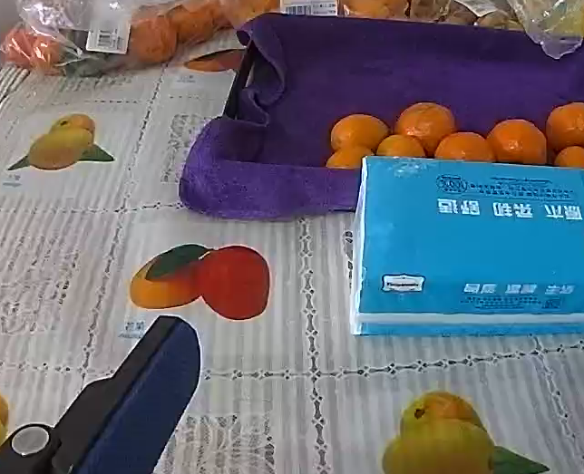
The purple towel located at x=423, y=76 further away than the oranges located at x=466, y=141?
yes

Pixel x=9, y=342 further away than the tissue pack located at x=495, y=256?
yes

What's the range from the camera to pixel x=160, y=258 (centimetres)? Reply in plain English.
The range from the camera to pixel x=160, y=258 is 33.4 centimetres.

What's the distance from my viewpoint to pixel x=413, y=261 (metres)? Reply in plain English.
The distance between the lens and pixel x=413, y=261 is 0.254 metres.

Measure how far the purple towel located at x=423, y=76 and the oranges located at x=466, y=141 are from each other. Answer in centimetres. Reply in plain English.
Taking depth into account, the purple towel located at x=423, y=76 and the oranges located at x=466, y=141 are 13.9 centimetres apart.

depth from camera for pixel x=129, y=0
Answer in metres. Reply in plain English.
The depth of pixel x=129, y=0 is 0.404 metres.

